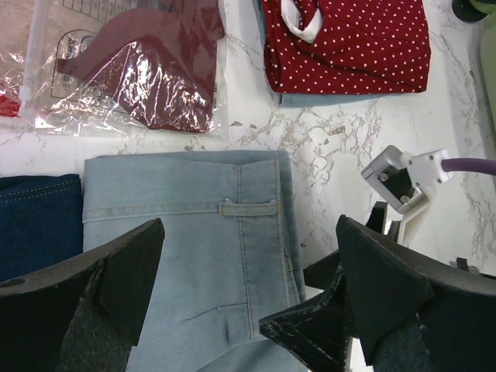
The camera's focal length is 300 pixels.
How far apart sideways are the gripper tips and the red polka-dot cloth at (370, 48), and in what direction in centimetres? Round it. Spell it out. right by fourteen centimetres
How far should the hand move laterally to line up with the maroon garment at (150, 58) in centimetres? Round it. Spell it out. left by ten centimetres
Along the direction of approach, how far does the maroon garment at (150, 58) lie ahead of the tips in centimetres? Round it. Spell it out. twenty-two centimetres
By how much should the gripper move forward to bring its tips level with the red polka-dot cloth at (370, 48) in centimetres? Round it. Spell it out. twenty-six centimetres
